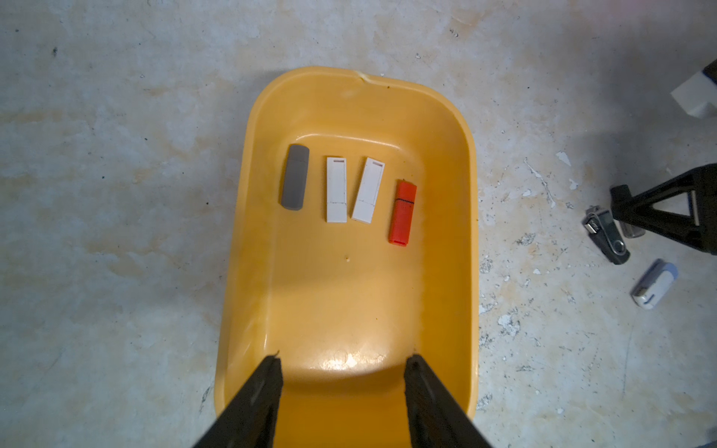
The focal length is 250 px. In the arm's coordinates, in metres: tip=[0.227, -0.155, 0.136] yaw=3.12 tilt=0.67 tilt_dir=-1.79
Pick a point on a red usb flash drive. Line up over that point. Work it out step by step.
Red usb flash drive: at (407, 189)
Going straight down, the gripper lands at: (327, 315)
Error right in the image ≈ 0.074 m
Error up in the image ≈ 0.107 m
Image right, in the arm's axes = (cos(yaw), sin(yaw)) = (cos(3.12), sin(3.12)) = (-1.000, 0.022)
Image up, in the arm's axes = (-sin(yaw), cos(yaw)) = (-0.022, -1.000)
Move = error right × image right + error up × image up = 0.074 × (-1.000, 0.022) + 0.107 × (-0.022, -1.000) = (-0.076, -0.105) m
New position = tip + move = (0.227, -0.155) + (-0.076, -0.105) = (0.151, -0.260) m
Distance to move = √((-0.076)² + (-0.105)²) = 0.130 m
Already lined up (within 0.02 m)? 0.130 ≥ 0.02, so no
